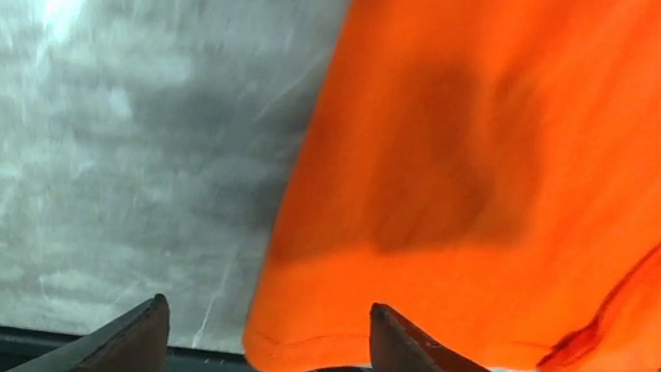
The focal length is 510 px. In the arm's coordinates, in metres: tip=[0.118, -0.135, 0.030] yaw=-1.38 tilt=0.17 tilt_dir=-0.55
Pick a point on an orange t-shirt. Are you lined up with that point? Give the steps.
Orange t-shirt: pixel (497, 183)
Where the gripper would land: (262, 253)
Gap right in the image ≈ 0.074 m
Gap up in the image ≈ 0.024 m
Image right, in the arm's axes = (cos(yaw), sin(yaw)) = (cos(-1.38), sin(-1.38)) = (0.190, -0.982)
Image up, in the arm's axes = (-sin(yaw), cos(yaw)) = (0.982, 0.190)
Move = gap right × image right + gap up × image up = 0.074 × (0.190, -0.982) + 0.024 × (0.982, 0.190) = (0.038, -0.068) m
Goal = tip + move = (0.118, -0.135) + (0.038, -0.068) = (0.156, -0.203) m
Length of the move = √(0.038² + (-0.068)²) = 0.078 m
Lined up (within 0.02 m)? 0.078 ≥ 0.02, so no
